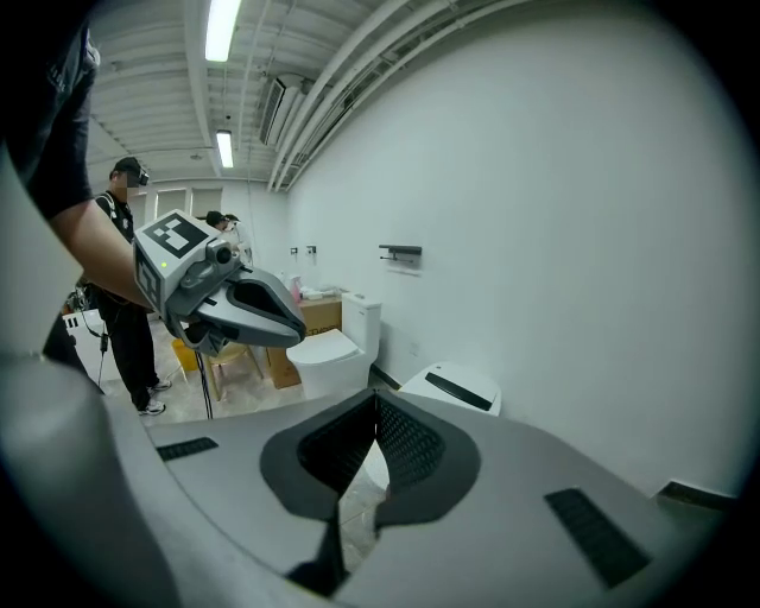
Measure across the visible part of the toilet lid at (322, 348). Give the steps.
Physical size ~ 42.6 cm
Edge pixels: (289, 359), (349, 340)
Size in the image = sqrt((349 - 289)**2 + (359 - 340)**2) = 63 px
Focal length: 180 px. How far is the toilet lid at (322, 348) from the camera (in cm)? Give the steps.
Depth = focal length * physical size / size in the image = 180 * 42.6 / 63 = 121.7 cm
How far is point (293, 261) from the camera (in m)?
3.646
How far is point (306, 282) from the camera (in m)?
2.994
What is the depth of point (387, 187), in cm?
119.8
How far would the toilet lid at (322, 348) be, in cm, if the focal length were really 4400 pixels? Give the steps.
Depth = focal length * physical size / size in the image = 4400 * 42.6 / 63 = 2975.2 cm
